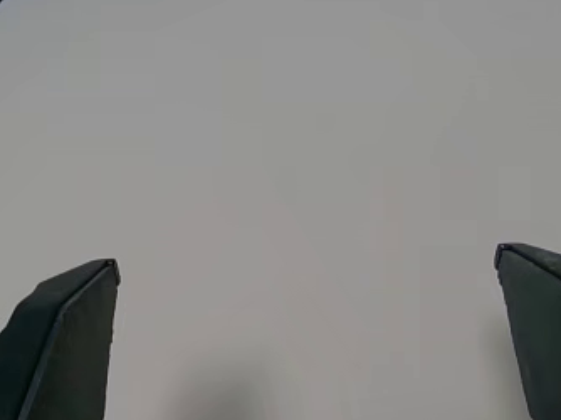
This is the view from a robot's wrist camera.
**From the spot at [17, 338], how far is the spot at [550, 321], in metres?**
0.079 m.

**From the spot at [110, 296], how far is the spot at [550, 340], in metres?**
0.075 m.

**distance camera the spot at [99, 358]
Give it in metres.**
0.112 m.

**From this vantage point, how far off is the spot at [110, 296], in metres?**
0.120 m.

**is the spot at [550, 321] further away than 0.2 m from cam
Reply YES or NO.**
NO.

